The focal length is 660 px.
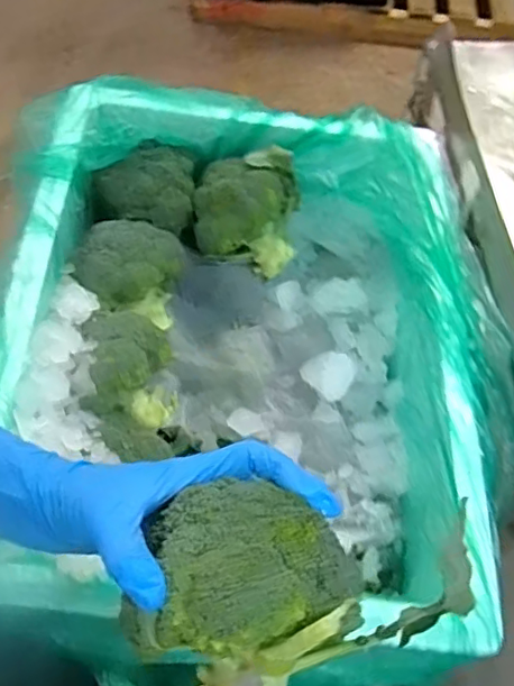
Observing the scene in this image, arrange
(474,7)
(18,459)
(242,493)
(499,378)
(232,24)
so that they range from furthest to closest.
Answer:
(232,24), (474,7), (499,378), (18,459), (242,493)

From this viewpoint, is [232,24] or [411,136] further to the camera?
[232,24]

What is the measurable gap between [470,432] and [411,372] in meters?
0.121

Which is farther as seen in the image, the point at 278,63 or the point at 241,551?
the point at 278,63

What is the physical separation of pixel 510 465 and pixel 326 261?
337 mm

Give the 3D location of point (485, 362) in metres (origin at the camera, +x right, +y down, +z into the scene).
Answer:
(0.202, 0.017, 0.584)

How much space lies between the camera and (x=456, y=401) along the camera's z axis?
21.83 inches

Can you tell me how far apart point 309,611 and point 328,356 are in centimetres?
41.8

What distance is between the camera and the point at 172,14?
1.924 meters

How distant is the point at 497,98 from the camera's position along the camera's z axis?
0.724 meters

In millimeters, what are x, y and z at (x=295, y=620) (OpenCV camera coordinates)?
(17, 118, 274)

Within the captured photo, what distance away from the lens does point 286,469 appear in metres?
0.339

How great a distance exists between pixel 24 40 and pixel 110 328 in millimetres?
1733

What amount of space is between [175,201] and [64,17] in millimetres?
1582

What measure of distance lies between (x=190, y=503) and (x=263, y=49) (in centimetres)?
179.0

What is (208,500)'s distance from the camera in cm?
31.0

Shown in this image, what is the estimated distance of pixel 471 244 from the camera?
64.4 cm

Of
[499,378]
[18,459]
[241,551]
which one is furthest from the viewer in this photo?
[499,378]

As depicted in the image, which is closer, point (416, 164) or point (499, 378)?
point (499, 378)

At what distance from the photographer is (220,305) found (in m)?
0.767

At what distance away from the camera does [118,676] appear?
64.2 centimetres

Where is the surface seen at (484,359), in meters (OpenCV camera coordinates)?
(0.201, 0.015, 0.584)

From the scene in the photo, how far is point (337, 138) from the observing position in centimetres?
70.9
